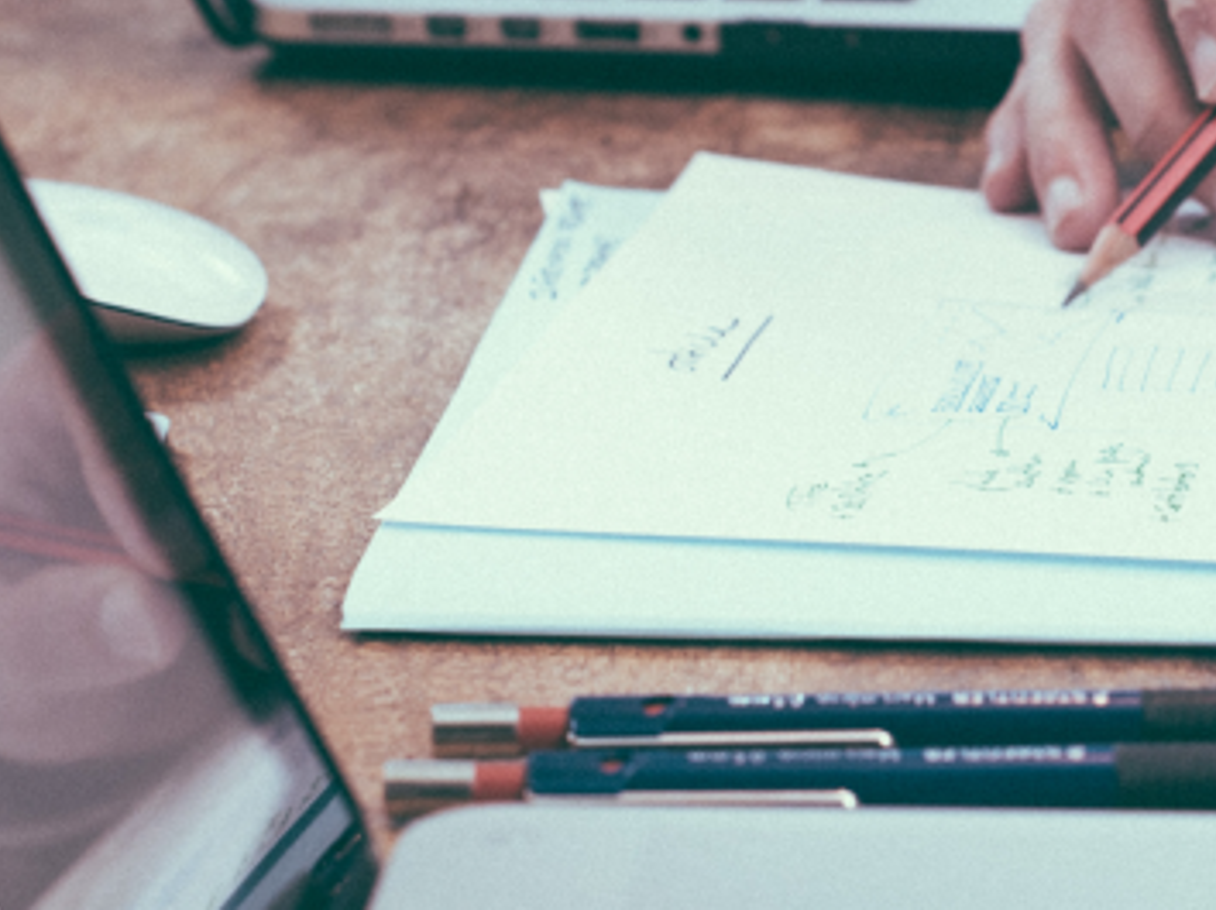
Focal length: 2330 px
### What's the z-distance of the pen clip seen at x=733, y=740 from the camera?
29.0 centimeters

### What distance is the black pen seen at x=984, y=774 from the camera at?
28.0 centimeters

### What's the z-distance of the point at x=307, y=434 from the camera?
37.5 centimeters

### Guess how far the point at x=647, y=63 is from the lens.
49.4 centimeters

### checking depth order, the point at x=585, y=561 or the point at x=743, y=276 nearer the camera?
the point at x=585, y=561

